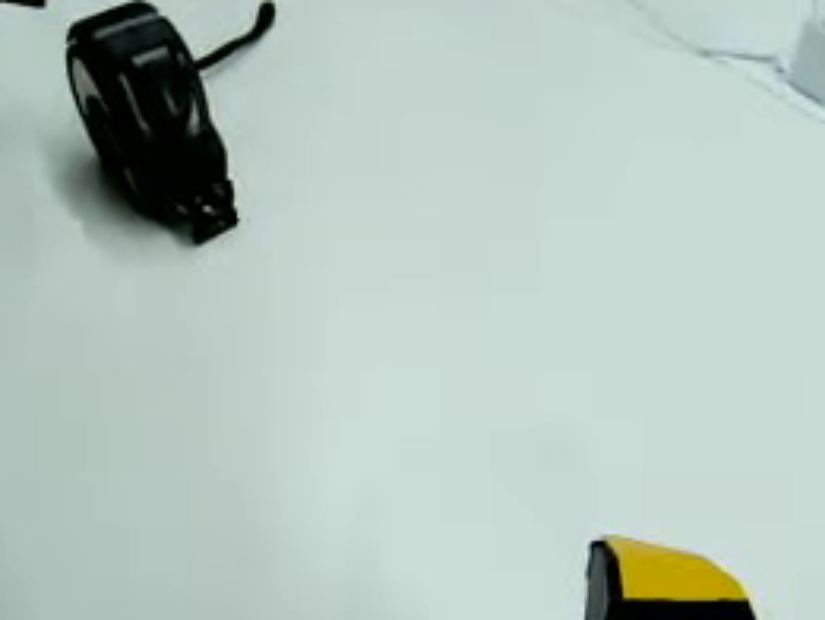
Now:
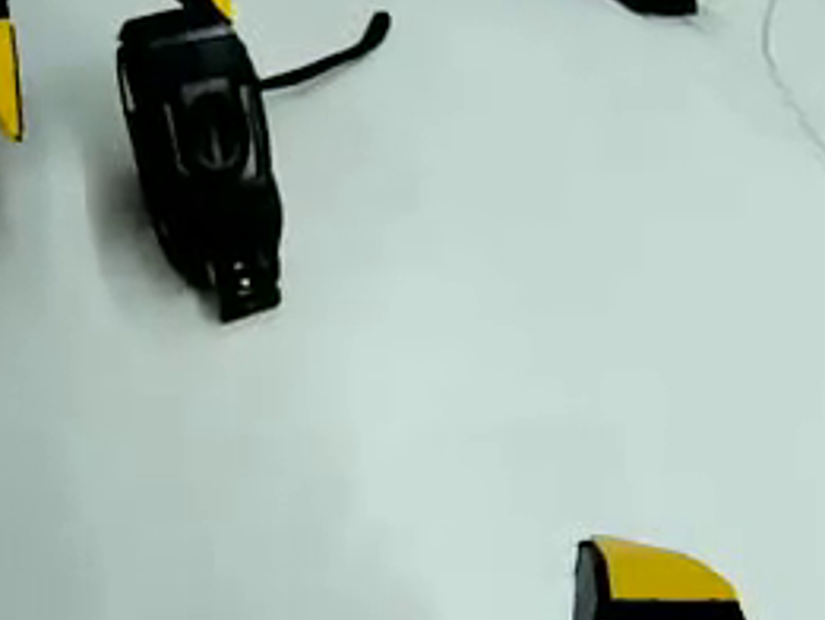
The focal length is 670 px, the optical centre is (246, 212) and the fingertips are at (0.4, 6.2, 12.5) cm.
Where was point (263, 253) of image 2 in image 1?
[217, 184]
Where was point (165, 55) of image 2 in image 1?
[111, 41]
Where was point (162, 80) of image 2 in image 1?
[114, 59]
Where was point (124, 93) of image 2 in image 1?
[79, 82]
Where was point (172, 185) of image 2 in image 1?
[133, 145]
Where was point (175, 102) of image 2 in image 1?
[129, 71]
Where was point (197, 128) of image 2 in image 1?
[150, 88]
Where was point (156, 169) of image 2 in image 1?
[115, 137]
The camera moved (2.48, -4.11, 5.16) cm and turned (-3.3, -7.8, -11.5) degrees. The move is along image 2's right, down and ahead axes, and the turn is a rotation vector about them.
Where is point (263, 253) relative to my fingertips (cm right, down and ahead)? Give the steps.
Same point in image 1: (217, 184)
Lens distortion: small
Without the rotation = (217, 184) rotated by (3.3, 7.8, 11.5) degrees = (318, 149)
Shift in y = 149 - 253 = -104 px
Pixels from centre = 149 - 212 = -63 px
Depth = (focal length * move down - pixels from centre * move ahead) / shift = (670 * (-4.11) - (-63) * 5.16) / (-104) = (-2753.7 - (-325.08)) / (-104) = -2428.62 / (-104) = 23.4 cm
Right of the camera = (x - centre x) * depth / focal length = (263 - 246) * 23.4 / 670 = 0.6 cm
Down from the camera = (y - centre y) * depth / focal length = (253 - 212) * 23.4 / 670 = 1.4 cm
From the fingertips = (right, down, depth) - fingertips = (0.6, 1.4, 23.4) - (0.4, 6.2, 12.5) = (0.2, -4.8, 10.9) cm
Would the fingertips close on that exact spot? no
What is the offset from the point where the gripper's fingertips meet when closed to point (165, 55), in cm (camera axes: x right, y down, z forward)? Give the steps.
Same point in image 1: (111, 41)
Lens distortion: small
Without the rotation = (111, 41) rotated by (3.3, 7.8, 11.5) degrees = (242, -12)
Shift in x = 242 - 165 = 77 px
Pixels from centre = 242 - 246 = -4 px
Depth = (focal length * move right - pixels from centre * move ahead) / shift = (670 * 2.48 - (-4) * 5.16) / 77 = (1661.6 - (-20.64)) / 77 = 1682.24 / 77 = 21.8 cm
Right of the camera = (x - centre x) * depth / focal length = (165 - 246) * 21.8 / 670 = -2.6 cm
Down from the camera = (y - centre y) * depth / focal length = (55 - 212) * 21.8 / 670 = -5.1 cm
From the fingertips = (right, down, depth) - fingertips = (-2.6, -5.1, 21.8) - (0.4, 6.2, 12.5) = (-3.0, -11.3, 9.3) cm
Would the fingertips close on that exact spot? no
